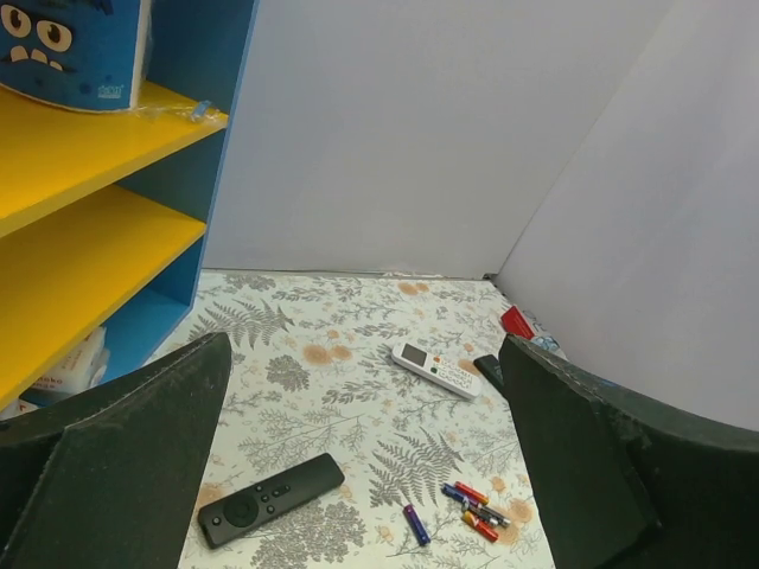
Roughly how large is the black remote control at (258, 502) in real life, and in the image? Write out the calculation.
Actual size ≈ 14.8 cm
Edge pixels: (203, 530), (336, 465)
Size in the image = sqrt((336 - 203)^2 + (530 - 465)^2) = 148 px
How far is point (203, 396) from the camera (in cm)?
12.7
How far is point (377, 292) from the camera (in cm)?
83.6
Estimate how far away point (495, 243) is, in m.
1.017
